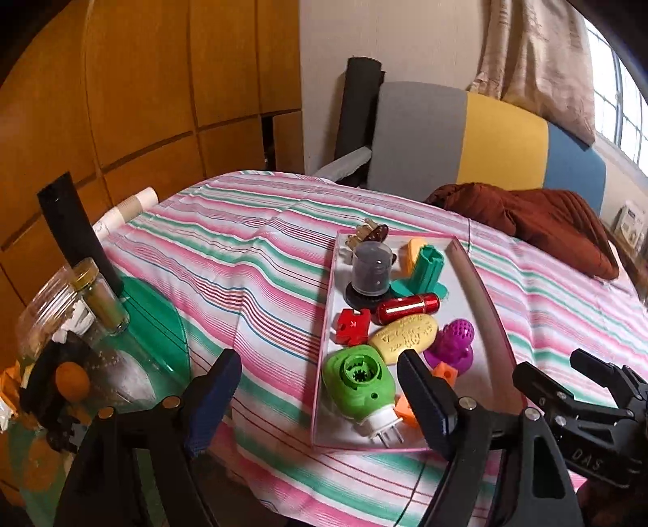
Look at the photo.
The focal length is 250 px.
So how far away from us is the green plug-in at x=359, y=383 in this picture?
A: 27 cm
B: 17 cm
B
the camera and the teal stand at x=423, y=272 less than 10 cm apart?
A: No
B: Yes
A
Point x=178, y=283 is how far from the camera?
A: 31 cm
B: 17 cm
A
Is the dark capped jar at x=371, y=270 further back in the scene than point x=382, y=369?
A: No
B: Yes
B
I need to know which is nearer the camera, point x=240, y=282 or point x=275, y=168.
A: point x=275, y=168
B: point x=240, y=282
B
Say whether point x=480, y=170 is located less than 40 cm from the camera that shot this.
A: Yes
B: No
B
